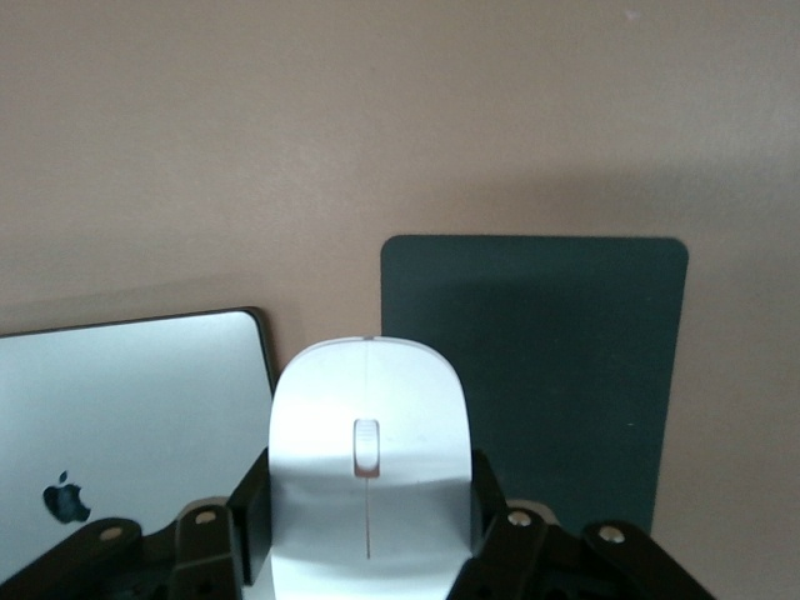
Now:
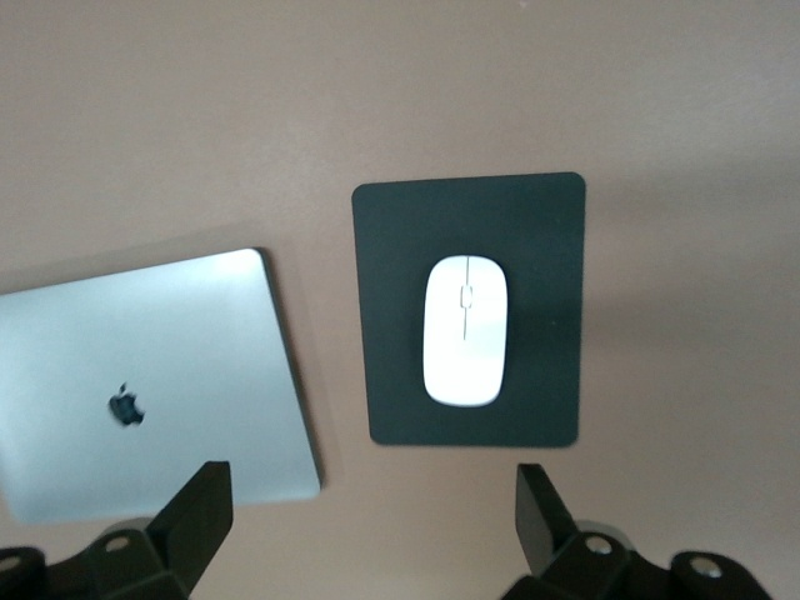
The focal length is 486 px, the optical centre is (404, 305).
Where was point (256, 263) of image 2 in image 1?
[250, 329]
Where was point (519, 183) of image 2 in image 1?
[603, 246]
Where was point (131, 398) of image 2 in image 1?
[74, 489]
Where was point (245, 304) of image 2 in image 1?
[232, 382]
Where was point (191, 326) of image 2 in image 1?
[158, 405]
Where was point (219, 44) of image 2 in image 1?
[213, 37]
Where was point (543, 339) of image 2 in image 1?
[615, 441]
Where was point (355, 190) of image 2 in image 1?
[387, 242]
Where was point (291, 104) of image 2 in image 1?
[308, 124]
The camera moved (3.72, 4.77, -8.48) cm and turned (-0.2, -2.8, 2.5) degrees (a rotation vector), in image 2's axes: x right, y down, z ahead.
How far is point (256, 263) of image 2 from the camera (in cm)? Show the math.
Match in image 1: (250, 329)
Lens distortion: small
Corrected for the turn = (250, 329) rotated by (0.2, 2.8, -2.5) degrees = (277, 333)
Disparity in y = 333 − 263 = 70 px
Pixels from centre = 333 − 305 = 28 px
Depth = (focal length × move down − pixels from centre × move ahead) ÷ disparity = (486 × 4.77 − 28 × (-8.48)) ÷ 70 = (2318.22 − (-237.44)) ÷ 70 = 2555.66 ÷ 70 = 36.5 cm
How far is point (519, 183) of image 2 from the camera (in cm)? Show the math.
Match in image 1: (603, 246)
Lens distortion: small
Corrected for the turn = (603, 246) rotated by (0.2, 2.8, -2.5) degrees = (629, 234)
Disparity in x = 629 − 519 = 110 px
Pixels from centre = 629 − 404 = 225 px
Depth = (focal length × move right − pixels from centre × move ahead) ÷ disparity = (486 × 3.72 − 225 × (-8.48)) ÷ 110 = (1807.92 − (-1908)) ÷ 110 = 3715.92 ÷ 110 = 33.8 cm
